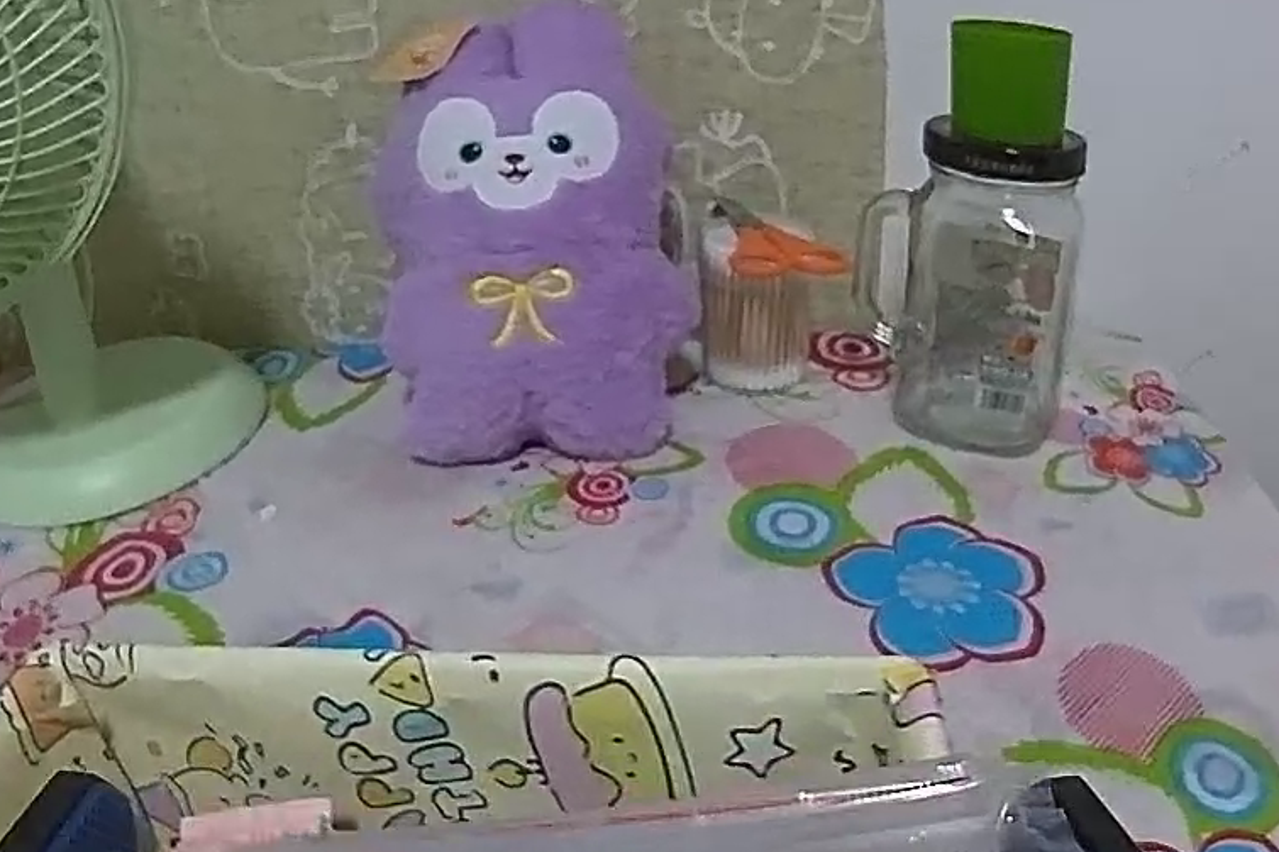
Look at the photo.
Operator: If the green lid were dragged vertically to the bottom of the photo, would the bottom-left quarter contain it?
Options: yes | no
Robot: no
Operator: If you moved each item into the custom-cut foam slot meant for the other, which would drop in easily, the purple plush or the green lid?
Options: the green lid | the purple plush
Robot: the green lid
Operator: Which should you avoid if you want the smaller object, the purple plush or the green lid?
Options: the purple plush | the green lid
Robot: the purple plush
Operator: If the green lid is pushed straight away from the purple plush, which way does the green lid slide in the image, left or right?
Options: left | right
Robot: right
